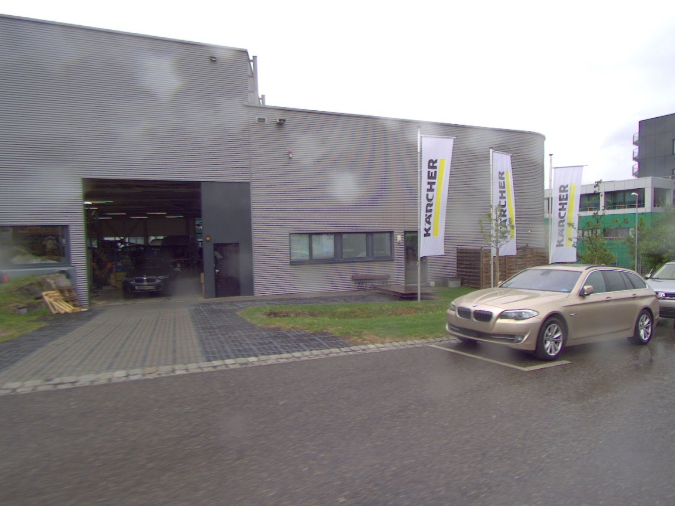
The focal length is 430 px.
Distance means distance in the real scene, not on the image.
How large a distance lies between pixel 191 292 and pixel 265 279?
121 inches

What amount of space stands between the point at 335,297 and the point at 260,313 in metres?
4.47

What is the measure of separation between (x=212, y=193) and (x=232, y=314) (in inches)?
314

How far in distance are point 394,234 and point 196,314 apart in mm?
11355

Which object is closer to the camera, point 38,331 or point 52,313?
point 38,331

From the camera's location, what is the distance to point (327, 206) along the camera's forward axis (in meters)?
19.0

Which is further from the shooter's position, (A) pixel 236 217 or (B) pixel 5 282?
(A) pixel 236 217

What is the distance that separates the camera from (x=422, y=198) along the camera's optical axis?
48.2 feet

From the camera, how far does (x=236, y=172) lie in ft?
57.6

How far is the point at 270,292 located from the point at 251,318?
325 inches

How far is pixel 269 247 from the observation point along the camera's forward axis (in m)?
18.1

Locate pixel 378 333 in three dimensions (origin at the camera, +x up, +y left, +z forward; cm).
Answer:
(-146, -78, 806)

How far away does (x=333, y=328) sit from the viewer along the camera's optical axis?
808 cm

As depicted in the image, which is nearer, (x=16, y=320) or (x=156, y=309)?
(x=16, y=320)

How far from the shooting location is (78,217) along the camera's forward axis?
15.8 m

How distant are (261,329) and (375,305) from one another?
565cm

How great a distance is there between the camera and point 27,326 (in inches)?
363

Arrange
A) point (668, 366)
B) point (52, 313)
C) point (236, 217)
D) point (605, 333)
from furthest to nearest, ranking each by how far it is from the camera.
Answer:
1. point (236, 217)
2. point (52, 313)
3. point (668, 366)
4. point (605, 333)

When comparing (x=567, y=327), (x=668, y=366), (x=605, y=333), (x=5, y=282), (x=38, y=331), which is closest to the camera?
(x=567, y=327)

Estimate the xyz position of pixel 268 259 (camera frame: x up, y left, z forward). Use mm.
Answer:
(-277, 2882, 18158)

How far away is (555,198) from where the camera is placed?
18208 millimetres

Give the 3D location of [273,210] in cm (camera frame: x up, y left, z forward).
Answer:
(170, 269, 1816)

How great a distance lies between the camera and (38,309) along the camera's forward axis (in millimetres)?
13064
